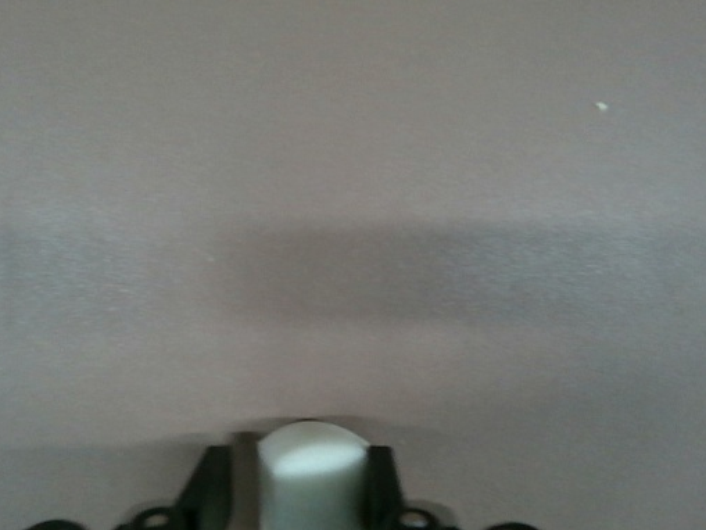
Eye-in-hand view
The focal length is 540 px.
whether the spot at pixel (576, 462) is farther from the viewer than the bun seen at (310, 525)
yes
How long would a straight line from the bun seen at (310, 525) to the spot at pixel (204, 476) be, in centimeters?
Roughly 3.3 centimeters in a straight line.
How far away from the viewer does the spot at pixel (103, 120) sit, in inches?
Maybe 6.4 inches.
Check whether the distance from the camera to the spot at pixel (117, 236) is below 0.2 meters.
yes
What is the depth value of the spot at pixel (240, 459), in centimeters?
16.7 centimeters.
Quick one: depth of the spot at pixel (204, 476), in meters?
Maybe 0.137 meters.
